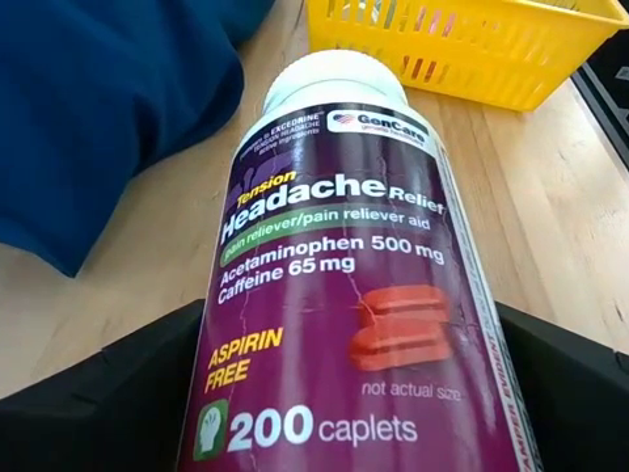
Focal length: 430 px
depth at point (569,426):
0.073 m.
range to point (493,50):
0.203 m.
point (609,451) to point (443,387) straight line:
0.031 m.
